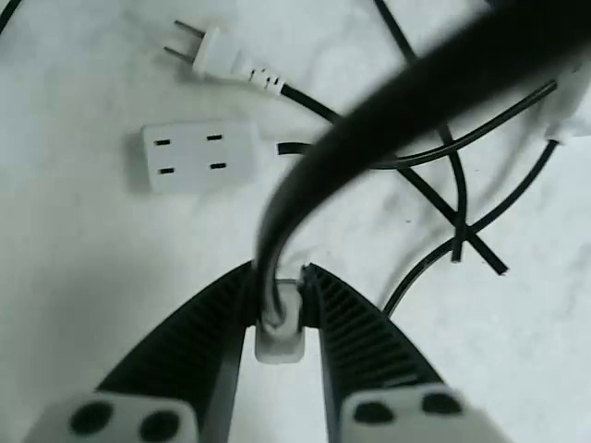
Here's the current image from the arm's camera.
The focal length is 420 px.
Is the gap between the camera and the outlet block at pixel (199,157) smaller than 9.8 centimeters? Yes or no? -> No
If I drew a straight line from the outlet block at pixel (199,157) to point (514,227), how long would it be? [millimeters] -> 152 millimeters
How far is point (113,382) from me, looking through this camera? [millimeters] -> 85 millimeters
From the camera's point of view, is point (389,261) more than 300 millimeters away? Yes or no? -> No
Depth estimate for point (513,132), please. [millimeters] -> 196 millimeters
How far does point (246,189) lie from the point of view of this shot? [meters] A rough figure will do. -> 0.19 meters
